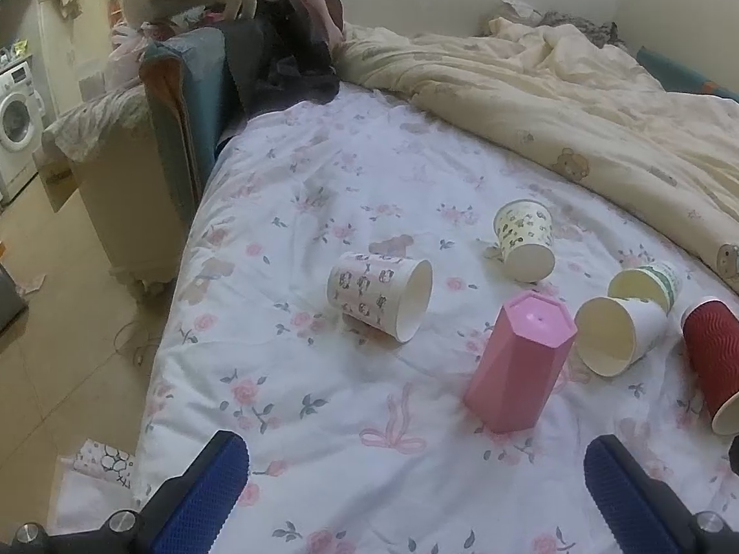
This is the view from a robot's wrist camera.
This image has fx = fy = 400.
> Which horizontal direction in the camera image points from the patterned cup at pixel (x=381, y=293) toward the spotted cup at pixel (x=524, y=239): right or left?
Right.
> Held up as a printed transparency and seen from its reverse side, which side of the patterned cup at pixel (x=381, y=293) would the spotted cup at pixel (x=524, y=239) be on, right or left?
Left.
